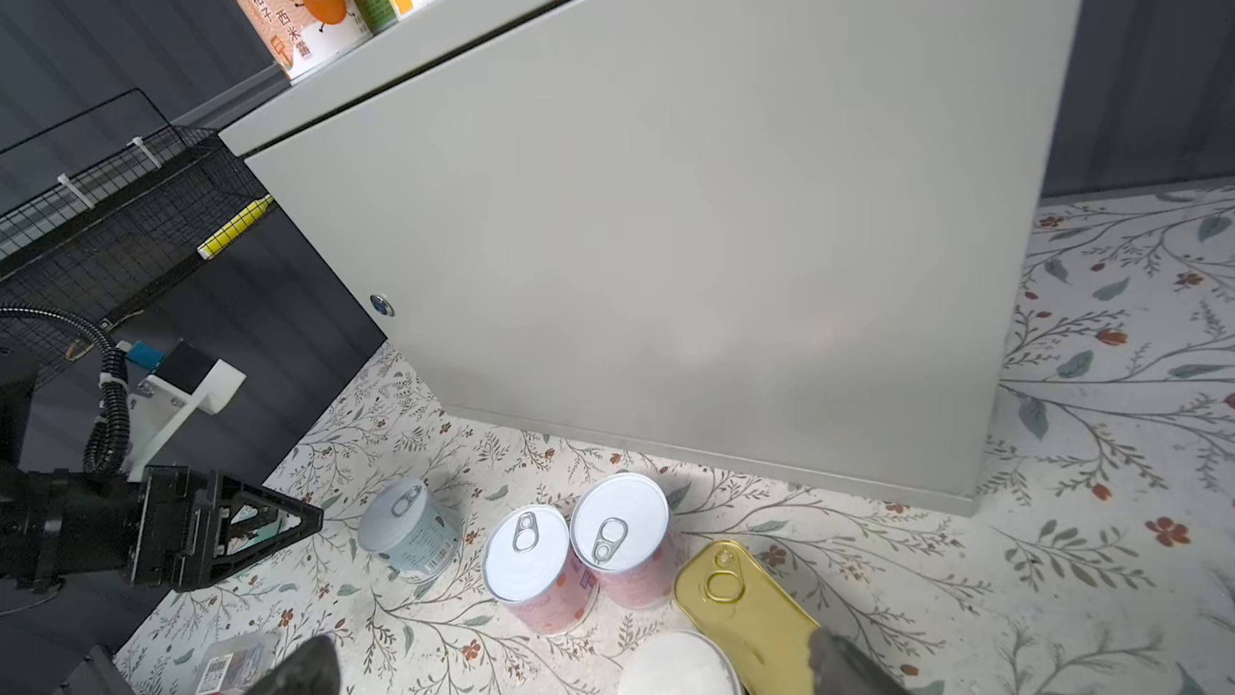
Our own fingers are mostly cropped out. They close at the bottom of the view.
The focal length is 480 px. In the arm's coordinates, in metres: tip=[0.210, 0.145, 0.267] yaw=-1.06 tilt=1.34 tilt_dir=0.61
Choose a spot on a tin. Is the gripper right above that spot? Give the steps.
Tin: pixel (745, 623)
Spot straight below the gripper: below the picture
Offset right in the picture ≈ 0.023 m
Offset up in the picture ≈ 0.089 m
Picture right, in the arm's axes = (cos(yaw), sin(yaw)) = (cos(-1.06), sin(-1.06)) = (0.489, -0.872)
Picture up, in the arm's axes = (-sin(yaw), cos(yaw)) = (0.872, 0.489)
Move = offset right × picture right + offset up × picture up = 0.023 × (0.489, -0.872) + 0.089 × (0.872, 0.489) = (0.089, 0.023) m
New position = tip + move = (0.210, 0.145) + (0.089, 0.023) = (0.299, 0.168) m
Distance to move = √(0.089² + 0.023²) = 0.092 m
Lined up (within 0.02 m)? 0.092 ≥ 0.02, so no
